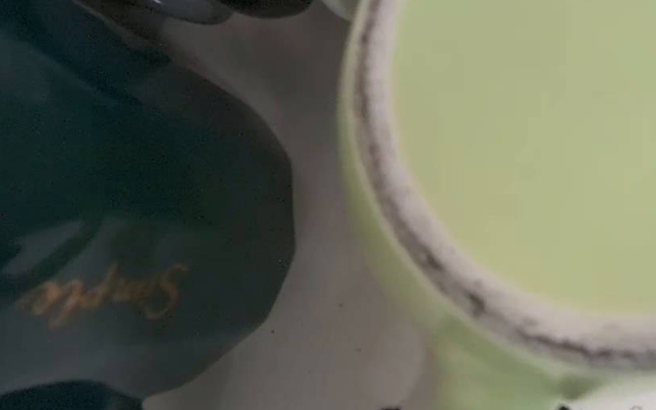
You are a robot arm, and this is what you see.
In this image, the depth of the surface at x=390, y=339 is roughly 6.0 inches.
A string stretched from the surface at x=390, y=339 to the surface at x=84, y=87 would measure 3.7 inches.
In this image, the depth of the surface at x=26, y=164 is roughly 3.5 inches.
Relative to the camera, the surface at x=56, y=363 sits at a depth of 4.1 inches.
